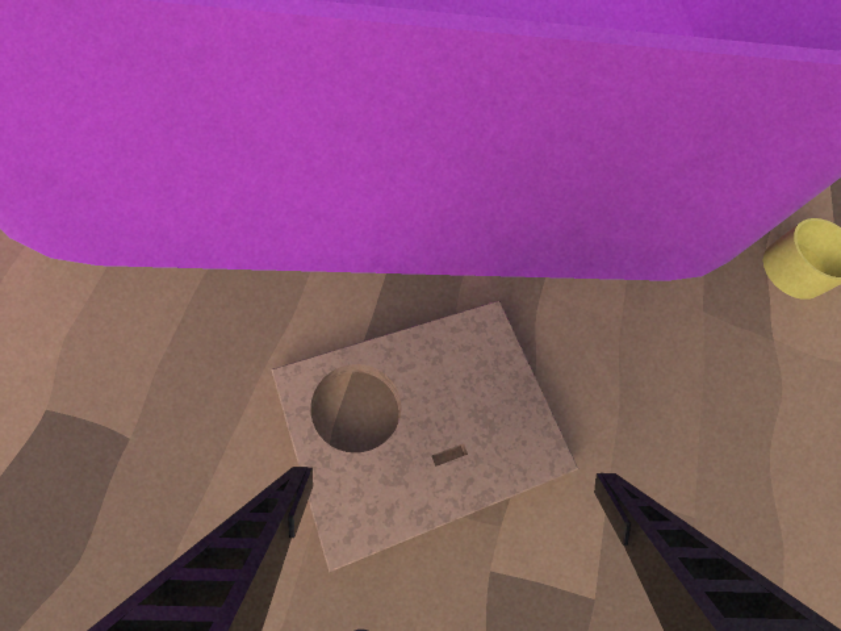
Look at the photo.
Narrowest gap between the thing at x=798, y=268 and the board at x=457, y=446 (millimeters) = 138
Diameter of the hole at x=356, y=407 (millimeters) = 33
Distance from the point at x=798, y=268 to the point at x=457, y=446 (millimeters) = 178
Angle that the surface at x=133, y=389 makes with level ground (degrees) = 0
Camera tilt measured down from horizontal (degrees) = 65
